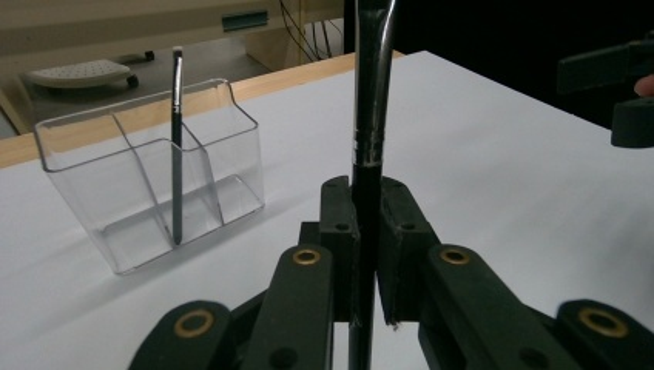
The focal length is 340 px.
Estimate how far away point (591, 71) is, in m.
0.24
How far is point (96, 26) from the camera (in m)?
1.15
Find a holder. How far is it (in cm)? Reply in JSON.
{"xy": [114, 156], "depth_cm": 19.4}
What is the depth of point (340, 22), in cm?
193.6
